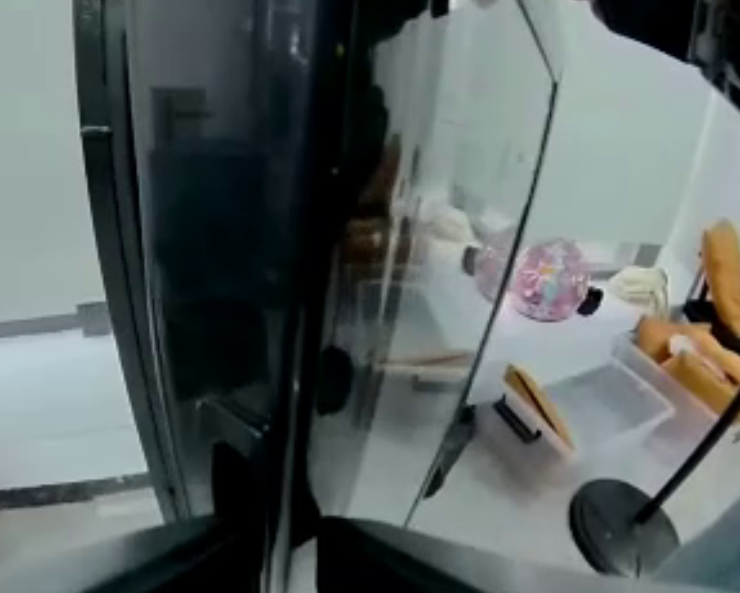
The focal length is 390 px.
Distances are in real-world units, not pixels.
What distance separates the point at (99, 168) from the point at (550, 287)? The point at (99, 168) and the point at (550, 287) sit about 124 cm from each other.
Of the point at (535, 509) and the point at (558, 339), which has the smaller depth? The point at (535, 509) and the point at (558, 339) differ in depth, and the closer of them is the point at (535, 509).
What distance separates the point at (37, 498) from the camera? Looking through the camera, the point at (37, 498) is about 66 cm away.
Taking 10 cm as the threshold, is the point at (99, 168) beyond it from the camera? yes
In this picture, how far from the camera is the point at (550, 287)? From the lens, the point at (550, 287) is about 121 cm away.
The point at (501, 442) closer than 60 cm to the lens? no
Could you check if the point at (21, 145) is closer to the camera than 100 cm? yes
